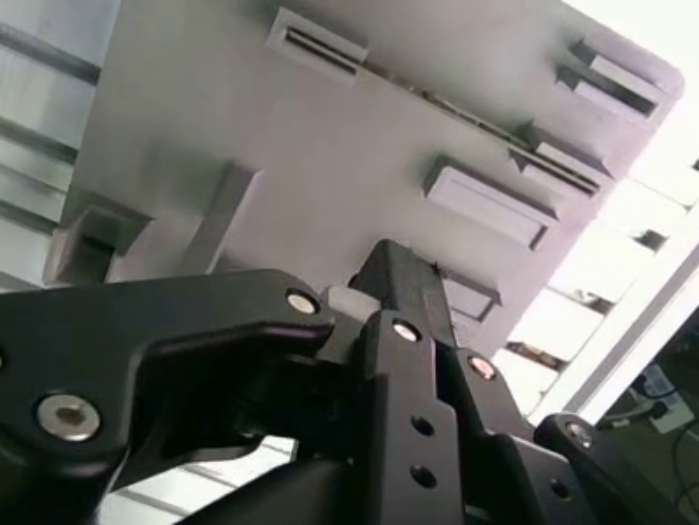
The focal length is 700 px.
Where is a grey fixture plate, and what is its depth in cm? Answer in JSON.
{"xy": [199, 97], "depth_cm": 28.9}
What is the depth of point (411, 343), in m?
0.124
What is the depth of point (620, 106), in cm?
26.1
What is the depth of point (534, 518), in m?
0.088
